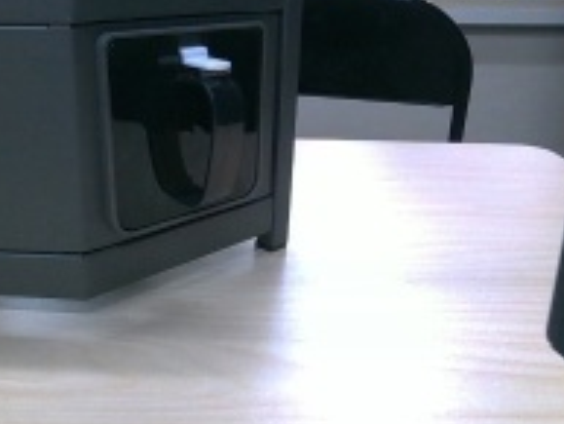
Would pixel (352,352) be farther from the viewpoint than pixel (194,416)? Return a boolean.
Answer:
True
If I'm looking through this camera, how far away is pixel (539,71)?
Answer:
1661 mm.
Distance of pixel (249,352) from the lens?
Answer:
189 mm.
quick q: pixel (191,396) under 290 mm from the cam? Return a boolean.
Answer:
True
